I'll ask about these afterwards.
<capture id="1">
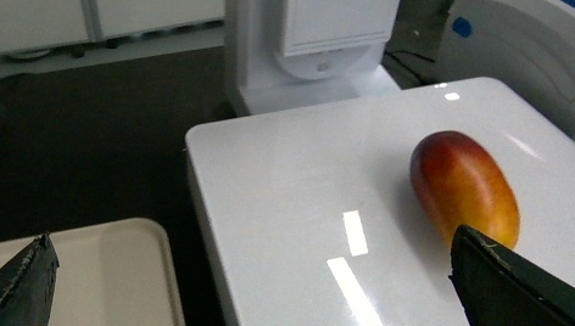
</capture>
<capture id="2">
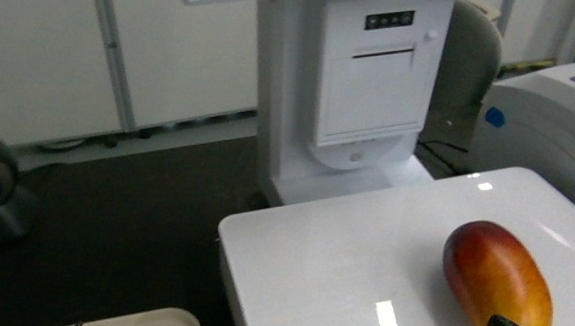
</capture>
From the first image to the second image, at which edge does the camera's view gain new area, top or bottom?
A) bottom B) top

B) top

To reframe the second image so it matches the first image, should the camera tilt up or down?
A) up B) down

B) down

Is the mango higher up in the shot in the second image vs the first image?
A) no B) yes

A) no

